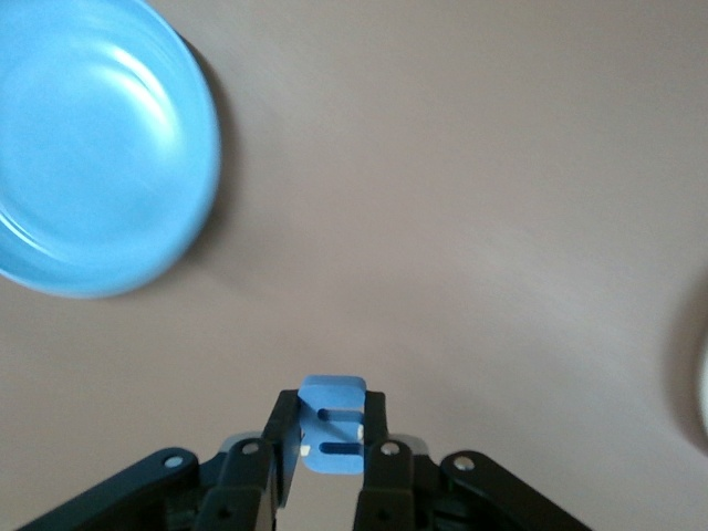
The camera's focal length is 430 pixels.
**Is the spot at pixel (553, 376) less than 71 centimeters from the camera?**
yes

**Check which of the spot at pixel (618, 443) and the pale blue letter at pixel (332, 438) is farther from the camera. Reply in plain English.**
It would be the spot at pixel (618, 443).

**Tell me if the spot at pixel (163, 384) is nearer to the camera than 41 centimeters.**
yes

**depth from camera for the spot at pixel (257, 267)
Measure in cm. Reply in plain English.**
About 30 centimeters.

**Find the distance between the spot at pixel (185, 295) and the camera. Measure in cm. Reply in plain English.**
Maybe 31 centimeters.

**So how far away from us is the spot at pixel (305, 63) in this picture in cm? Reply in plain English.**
I'd say 28 centimeters.

